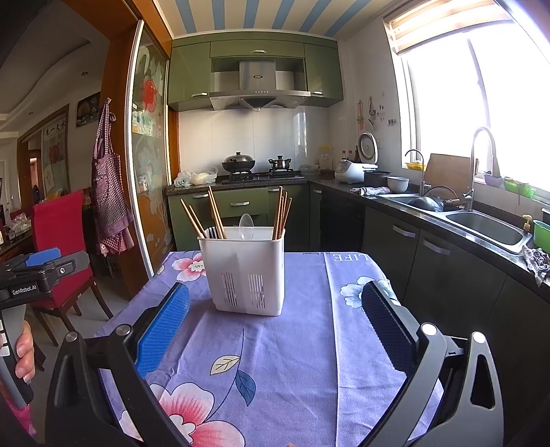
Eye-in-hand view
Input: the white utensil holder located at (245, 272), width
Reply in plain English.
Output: The white utensil holder located at (245, 272) is roughly 0.136 m across.
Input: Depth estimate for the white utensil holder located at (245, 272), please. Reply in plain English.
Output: The depth of the white utensil holder located at (245, 272) is 0.340 m.
